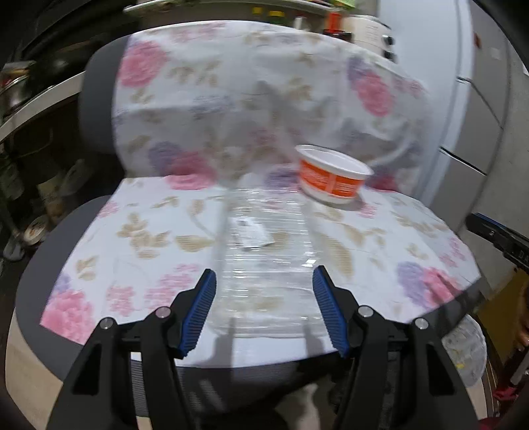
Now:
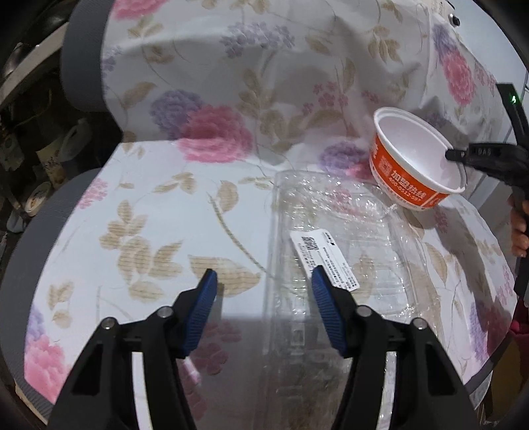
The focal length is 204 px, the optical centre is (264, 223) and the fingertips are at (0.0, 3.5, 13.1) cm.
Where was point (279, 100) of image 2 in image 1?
[229, 144]
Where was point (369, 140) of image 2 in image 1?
[299, 163]
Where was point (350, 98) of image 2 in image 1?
[278, 135]
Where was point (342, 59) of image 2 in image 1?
[268, 110]
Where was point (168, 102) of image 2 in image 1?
[159, 149]
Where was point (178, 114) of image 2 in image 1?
[165, 158]
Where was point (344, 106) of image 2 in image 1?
[274, 142]
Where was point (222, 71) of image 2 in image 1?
[192, 128]
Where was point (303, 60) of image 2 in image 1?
[242, 116]
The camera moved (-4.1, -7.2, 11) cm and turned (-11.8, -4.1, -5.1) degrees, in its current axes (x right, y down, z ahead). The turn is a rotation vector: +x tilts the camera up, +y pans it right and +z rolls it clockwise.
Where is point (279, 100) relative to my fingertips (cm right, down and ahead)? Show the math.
Same point in image 1: (229, 144)
Lens distortion: too large to triangulate
Depth: about 20.8 cm
Right of the camera: about 1.8 cm
Down from the camera: about -14.5 cm
Offset = (right, down, depth) - fingertips = (1.8, -14.5, 20.8) - (0.0, 3.5, 13.1) = (1.8, -18.0, 7.7) cm
Between the fingers? no
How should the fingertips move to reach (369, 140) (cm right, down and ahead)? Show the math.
Same point in image 1: (299, 163)
Lens distortion: too large to triangulate
Depth: about 26.5 cm
Right of the camera: about 16.2 cm
Down from the camera: about -12.7 cm
Offset = (right, down, depth) - fingertips = (16.2, -12.7, 26.5) - (0.0, 3.5, 13.1) = (16.2, -16.2, 13.4) cm
Between the fingers? no
